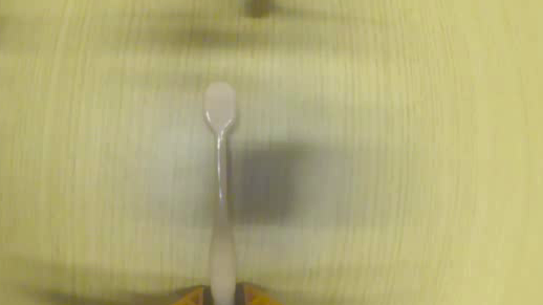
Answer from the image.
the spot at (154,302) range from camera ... 13.4 cm.
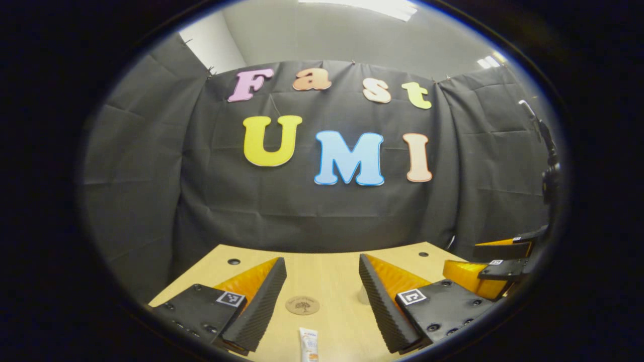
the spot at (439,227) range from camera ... 60.9 cm.
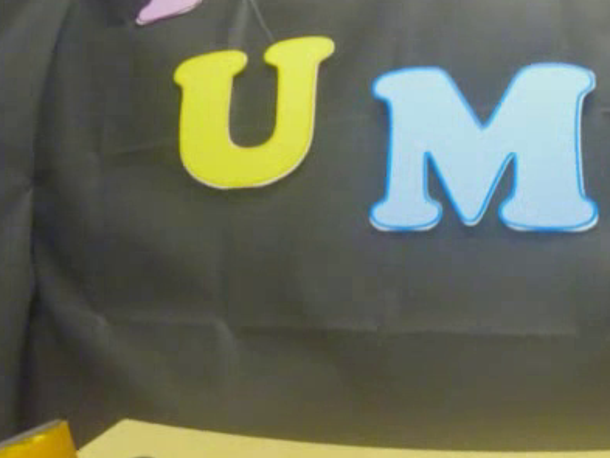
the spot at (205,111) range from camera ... 92.1 cm.
